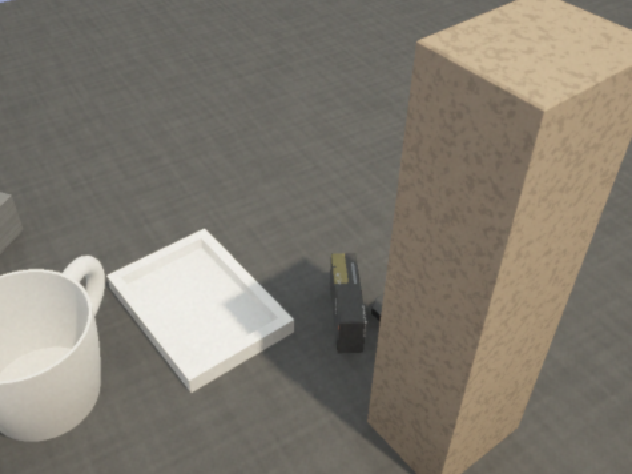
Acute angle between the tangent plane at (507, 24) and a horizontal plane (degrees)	0 degrees
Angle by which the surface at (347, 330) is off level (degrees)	90 degrees
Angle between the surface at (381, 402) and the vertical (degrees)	0 degrees
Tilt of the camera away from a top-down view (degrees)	47 degrees
